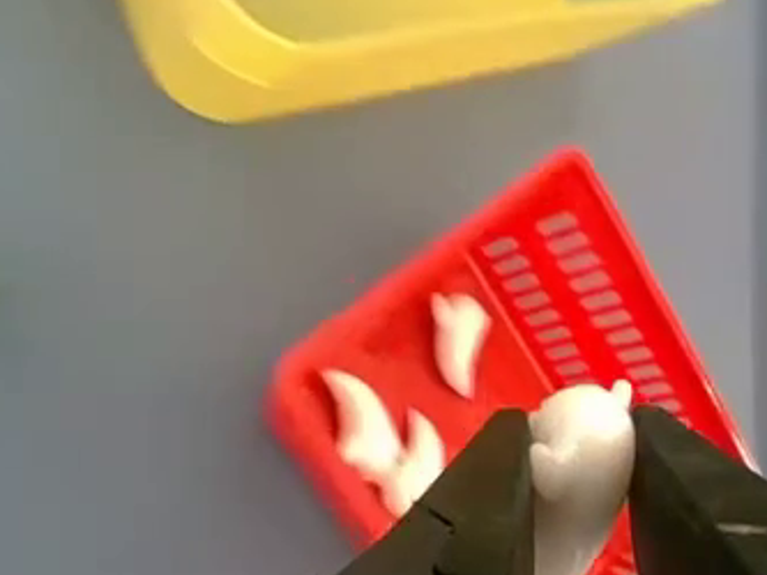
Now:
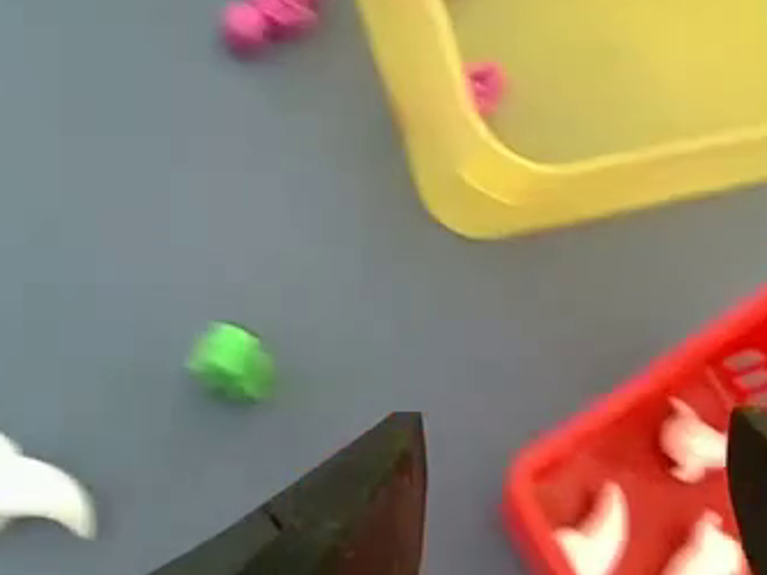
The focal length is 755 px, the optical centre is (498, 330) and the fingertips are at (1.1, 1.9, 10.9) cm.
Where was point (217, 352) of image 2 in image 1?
out of view
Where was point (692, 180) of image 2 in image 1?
[448, 65]
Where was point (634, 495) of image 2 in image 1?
[407, 388]
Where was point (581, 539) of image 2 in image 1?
[358, 439]
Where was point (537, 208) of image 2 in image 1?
[291, 90]
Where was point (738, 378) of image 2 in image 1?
[495, 264]
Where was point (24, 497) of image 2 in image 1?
out of view
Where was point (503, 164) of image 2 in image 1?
[250, 38]
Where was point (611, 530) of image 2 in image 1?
[388, 426]
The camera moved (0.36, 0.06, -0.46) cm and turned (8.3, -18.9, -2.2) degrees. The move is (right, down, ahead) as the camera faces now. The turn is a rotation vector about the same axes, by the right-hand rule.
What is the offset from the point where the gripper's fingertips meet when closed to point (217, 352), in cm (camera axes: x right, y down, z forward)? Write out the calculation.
Same point in image 1: out of view, so can't triangulate
Depth by eye ≈ 16.9 cm
Right of the camera = (x - centre x) × depth / focal length = (217 - 498) × 16.9 / 755 = -6.3 cm
Down from the camera = (y - centre y) × depth / focal length = (352 - 330) × 16.9 / 755 = 0.5 cm
From the fingertips = (right, down, depth) - fingertips = (-6.3, 0.5, 16.9) - (1.1, 1.9, 10.9) = (-7.4, -1.4, 6.0) cm
Between the fingers? no
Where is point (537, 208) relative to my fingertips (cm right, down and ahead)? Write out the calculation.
Same point in image 1: (291, 90)
Lens distortion: small, but the shift is too small to rely on once the turn is undone
Depth by eye ≈ 20.6 cm
Right of the camera = (x - centre x) × depth / focal length = (537 - 498) × 20.6 / 755 = 1.1 cm
Down from the camera = (y - centre y) × depth / focal length = (208 - 330) × 20.6 / 755 = -3.3 cm
From the fingertips = (right, down, depth) - fingertips = (1.1, -3.3, 20.6) - (1.1, 1.9, 10.9) = (0.0, -5.2, 9.7) cm
Between the fingers? no
